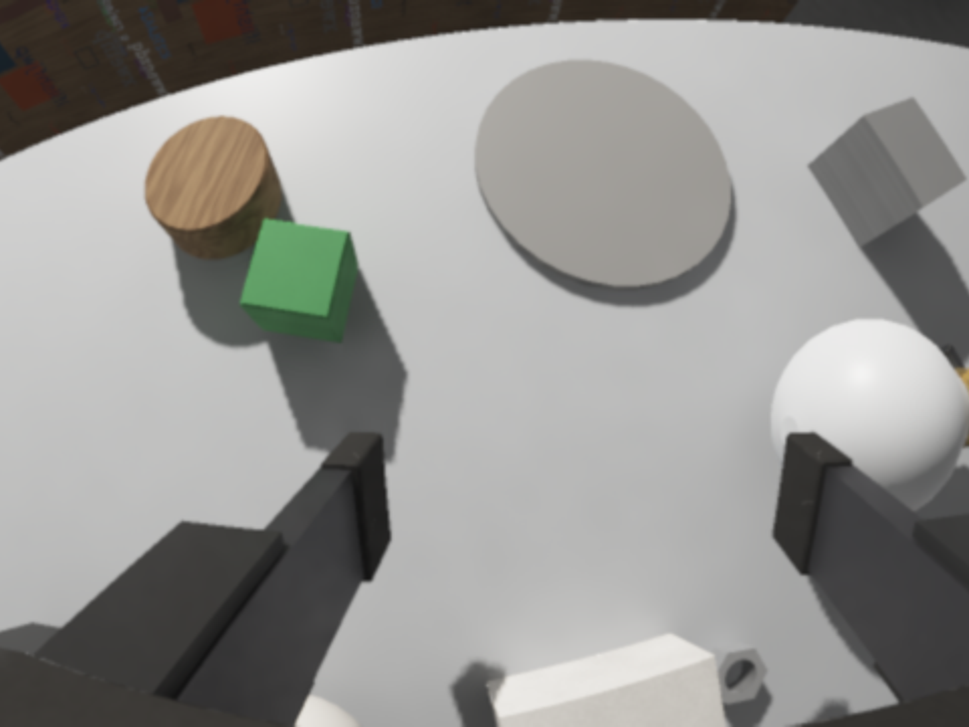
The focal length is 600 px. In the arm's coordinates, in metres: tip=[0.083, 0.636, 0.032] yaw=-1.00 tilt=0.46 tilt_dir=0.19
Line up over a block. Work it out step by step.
Block: at (301, 279)
Where the gripper would land: (548, 494)
Gap right in the image ~ -0.065 m
Gap up in the image ~ 0.049 m
Image right, in the arm's axes = (cos(yaw), sin(yaw)) = (cos(-1.00), sin(-1.00)) = (0.540, -0.841)
Image up, in the arm's axes = (-sin(yaw), cos(yaw)) = (0.841, 0.540)
Move = gap right * image right + gap up * image up = -0.065 * (0.540, -0.841) + 0.049 * (0.841, 0.540) = (0.006, 0.081) m
Goal = tip + move = (0.083, 0.636) + (0.006, 0.081) = (0.089, 0.717) m
Distance to move = sqrt(0.006**2 + 0.081**2) = 0.081 m
Lined up already (within 0.02 m)? 0.081 >= 0.02, so no
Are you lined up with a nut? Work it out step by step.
Nut: at (745, 677)
Where the gripper would land: (548, 494)
Gap right in the image ~ 0.059 m
Gap up in the image ~ -0.058 m
Image right, in the arm's axes = (cos(yaw), sin(yaw)) = (cos(-1.00), sin(-1.00)) = (0.540, -0.841)
Image up, in the arm's axes = (-sin(yaw), cos(yaw)) = (0.841, 0.540)
Move = gap right * image right + gap up * image up = 0.059 * (0.540, -0.841) + (-0.058) * (0.841, 0.540) = (-0.017, -0.081) m
Goal = tip + move = (0.083, 0.636) + (-0.017, -0.081) = (0.066, 0.555) m
Distance to move = sqrt((-0.017)**2 + (-0.081)**2) = 0.083 m
Lined up (within 0.02 m)? 0.083 >= 0.02, so no
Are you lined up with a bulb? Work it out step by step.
Bulb: at (889, 404)
Where the gripper would land: (548, 494)
Gap right in the image ~ 0.072 m
Gap up in the image ~ 0.017 m
Image right, in the arm's axes = (cos(yaw), sin(yaw)) = (cos(-1.00), sin(-1.00)) = (0.540, -0.841)
Image up, in the arm's axes = (-sin(yaw), cos(yaw)) = (0.841, 0.540)
Move = gap right * image right + gap up * image up = 0.072 * (0.540, -0.841) + 0.017 * (0.841, 0.540) = (0.053, -0.051) m
Goal = tip + move = (0.083, 0.636) + (0.053, -0.051) = (0.136, 0.585) m
Distance to move = sqrt(0.053**2 + (-0.051)**2) = 0.074 m
Lined up (within 0.02 m)? 0.074 >= 0.02, so no
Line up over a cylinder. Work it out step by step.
Cylinder: at (212, 186)
Where the gripper would land: (548, 494)
Gap right in the image ~ -0.095 m
Gap up in the image ~ 0.075 m
Image right, in the arm's axes = (cos(yaw), sin(yaw)) = (cos(-1.00), sin(-1.00)) = (0.540, -0.841)
Image up, in the arm's axes = (-sin(yaw), cos(yaw)) = (0.841, 0.540)
Move = gap right * image right + gap up * image up = -0.095 * (0.540, -0.841) + 0.075 * (0.841, 0.540) = (0.012, 0.120) m
Goal = tip + move = (0.083, 0.636) + (0.012, 0.120) = (0.095, 0.756) m
Distance to move = sqrt(0.012**2 + 0.120**2) = 0.121 m
Lined up already (within 0.02 m)? 0.121 >= 0.02, so no
